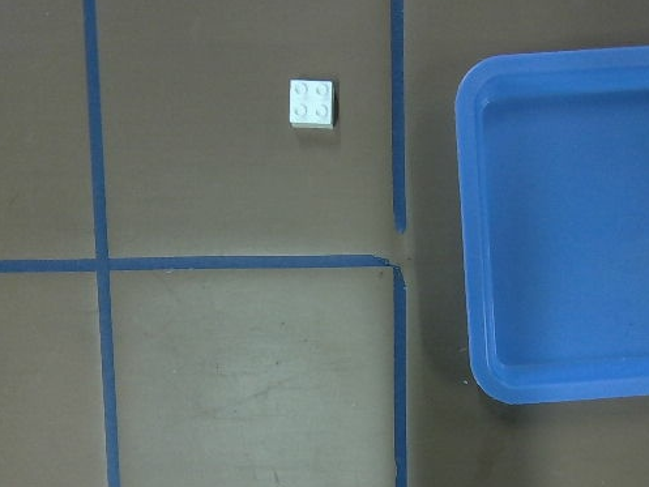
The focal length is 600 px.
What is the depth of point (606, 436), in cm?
51.1
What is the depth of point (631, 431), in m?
0.511
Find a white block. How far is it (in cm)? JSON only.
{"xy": [310, 95], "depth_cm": 47.4}
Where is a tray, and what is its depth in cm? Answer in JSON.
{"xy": [635, 178], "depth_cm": 48.9}
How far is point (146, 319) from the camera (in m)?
0.500
